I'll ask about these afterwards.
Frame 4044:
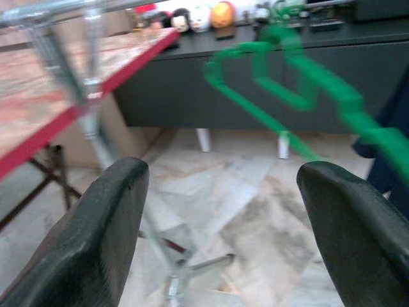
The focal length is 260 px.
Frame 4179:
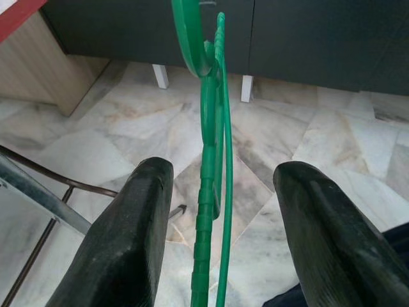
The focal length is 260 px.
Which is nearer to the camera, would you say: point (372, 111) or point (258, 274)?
point (258, 274)

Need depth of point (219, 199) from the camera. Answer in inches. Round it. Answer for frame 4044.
42 in

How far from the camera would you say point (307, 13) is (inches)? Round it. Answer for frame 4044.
40 in

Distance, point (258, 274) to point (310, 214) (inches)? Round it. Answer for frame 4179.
30 in

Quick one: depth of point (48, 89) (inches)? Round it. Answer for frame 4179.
39 in

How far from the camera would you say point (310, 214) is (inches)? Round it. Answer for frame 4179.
3 in

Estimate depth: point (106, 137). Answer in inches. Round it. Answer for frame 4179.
41 in

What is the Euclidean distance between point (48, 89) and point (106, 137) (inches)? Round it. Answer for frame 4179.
11 in

